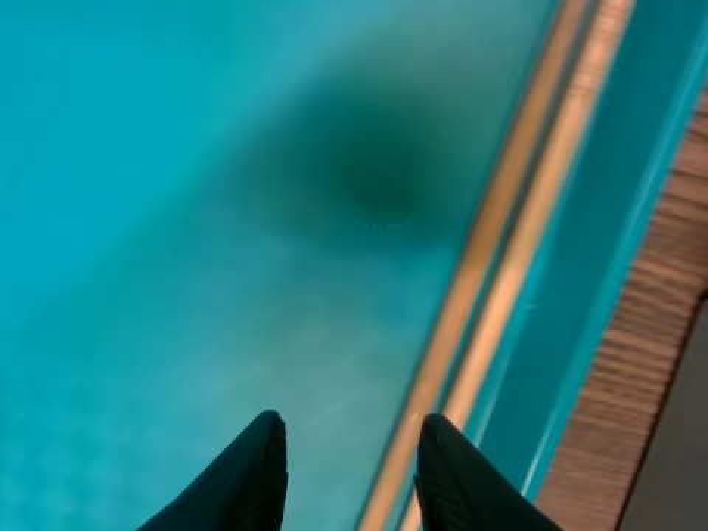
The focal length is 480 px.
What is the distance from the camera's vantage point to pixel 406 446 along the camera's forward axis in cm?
15.4

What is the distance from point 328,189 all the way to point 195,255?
1.75 inches

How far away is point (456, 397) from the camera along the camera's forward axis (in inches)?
5.81

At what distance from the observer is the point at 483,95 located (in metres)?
0.125

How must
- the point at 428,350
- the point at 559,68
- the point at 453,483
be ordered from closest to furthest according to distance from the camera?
1. the point at 453,483
2. the point at 559,68
3. the point at 428,350

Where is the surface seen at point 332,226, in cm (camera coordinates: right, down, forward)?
(-0.6, -1.1, 13.7)

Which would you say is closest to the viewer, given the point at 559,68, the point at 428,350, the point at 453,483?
the point at 453,483

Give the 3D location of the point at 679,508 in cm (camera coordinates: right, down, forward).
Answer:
(9.3, 6.9, 13.6)

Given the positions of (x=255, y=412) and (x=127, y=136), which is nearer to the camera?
(x=127, y=136)

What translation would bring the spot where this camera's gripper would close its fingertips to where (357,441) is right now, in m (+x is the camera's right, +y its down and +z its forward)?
(0.002, 0.023, 0.061)

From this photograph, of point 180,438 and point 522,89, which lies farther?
point 180,438

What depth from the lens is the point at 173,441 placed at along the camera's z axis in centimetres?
15.9

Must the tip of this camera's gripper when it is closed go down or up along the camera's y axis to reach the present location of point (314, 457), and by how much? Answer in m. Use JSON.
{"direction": "down", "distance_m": 0.029}

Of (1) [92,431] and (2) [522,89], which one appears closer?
(2) [522,89]

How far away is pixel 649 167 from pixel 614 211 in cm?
1.3

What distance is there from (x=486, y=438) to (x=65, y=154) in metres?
0.153

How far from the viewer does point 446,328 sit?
143mm

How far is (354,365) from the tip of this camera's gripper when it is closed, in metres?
0.054

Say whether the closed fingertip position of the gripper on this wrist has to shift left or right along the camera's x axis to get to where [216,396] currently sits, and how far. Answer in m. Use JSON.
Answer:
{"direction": "left", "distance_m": 0.043}

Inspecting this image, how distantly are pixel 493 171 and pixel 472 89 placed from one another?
0.022 m

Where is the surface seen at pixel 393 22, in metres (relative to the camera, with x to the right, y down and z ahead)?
(0.010, -0.062, 0.122)

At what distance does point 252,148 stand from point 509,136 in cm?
7.0

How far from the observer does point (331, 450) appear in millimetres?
158

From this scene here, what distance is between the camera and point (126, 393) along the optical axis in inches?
6.10

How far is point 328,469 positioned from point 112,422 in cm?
7.4

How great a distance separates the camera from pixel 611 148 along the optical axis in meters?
0.122

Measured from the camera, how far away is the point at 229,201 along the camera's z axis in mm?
136
